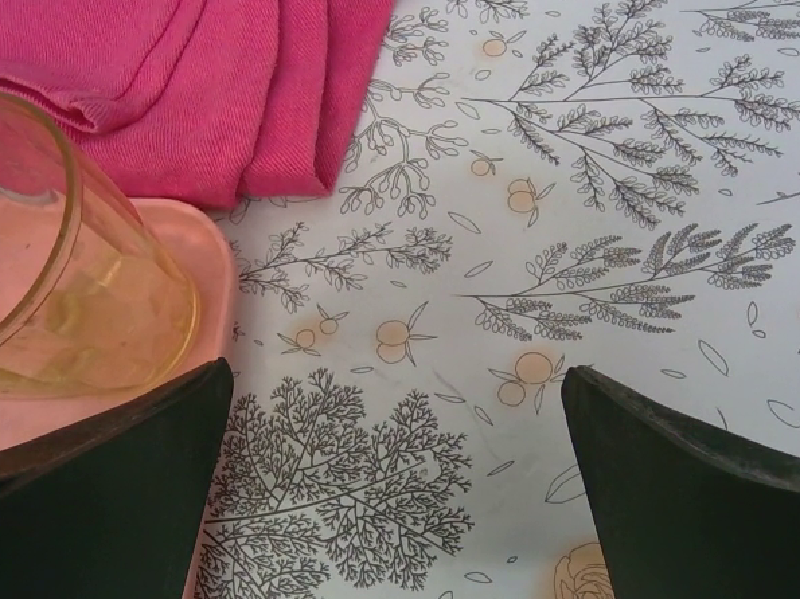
Could you tell me how far to the left or right the magenta cloth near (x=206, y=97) is from the fingers? Answer in m. left by 0.072 meters
Forward distance along the gripper's axis, fingertips to the magenta cloth? Answer in m. 0.105 meters
